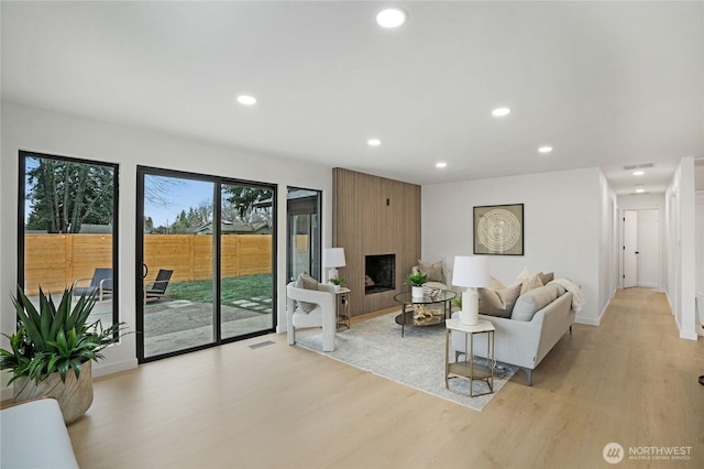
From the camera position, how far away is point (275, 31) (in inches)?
76.0

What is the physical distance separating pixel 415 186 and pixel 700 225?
5.41 m

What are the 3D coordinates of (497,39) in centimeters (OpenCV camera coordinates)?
(83, -111, 199)

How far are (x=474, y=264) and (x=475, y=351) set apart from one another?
1043 mm

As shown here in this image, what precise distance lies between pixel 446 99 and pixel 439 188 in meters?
4.65

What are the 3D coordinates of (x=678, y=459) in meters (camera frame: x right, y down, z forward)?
(2.05, 1.42, 2.21)

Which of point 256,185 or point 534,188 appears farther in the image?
point 534,188

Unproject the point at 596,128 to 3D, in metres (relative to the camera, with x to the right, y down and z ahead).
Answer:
(2.50, -1.09, 3.58)

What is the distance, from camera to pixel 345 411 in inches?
110

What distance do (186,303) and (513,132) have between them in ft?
13.9

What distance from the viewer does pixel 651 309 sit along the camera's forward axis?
21.4 feet

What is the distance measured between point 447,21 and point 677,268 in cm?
613

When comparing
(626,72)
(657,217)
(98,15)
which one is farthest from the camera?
(657,217)

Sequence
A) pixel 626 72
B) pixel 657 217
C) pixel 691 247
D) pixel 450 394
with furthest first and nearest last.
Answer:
pixel 657 217 > pixel 691 247 > pixel 450 394 > pixel 626 72

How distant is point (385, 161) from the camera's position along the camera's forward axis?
5.26 meters

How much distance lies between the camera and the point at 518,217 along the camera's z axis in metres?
6.31

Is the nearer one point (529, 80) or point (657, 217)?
point (529, 80)

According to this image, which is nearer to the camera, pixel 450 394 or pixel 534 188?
pixel 450 394

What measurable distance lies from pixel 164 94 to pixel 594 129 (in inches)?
161

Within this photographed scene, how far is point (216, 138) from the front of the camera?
4008 millimetres

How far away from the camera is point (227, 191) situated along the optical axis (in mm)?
4594

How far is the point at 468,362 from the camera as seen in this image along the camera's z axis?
3.57m

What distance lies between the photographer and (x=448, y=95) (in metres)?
2.80
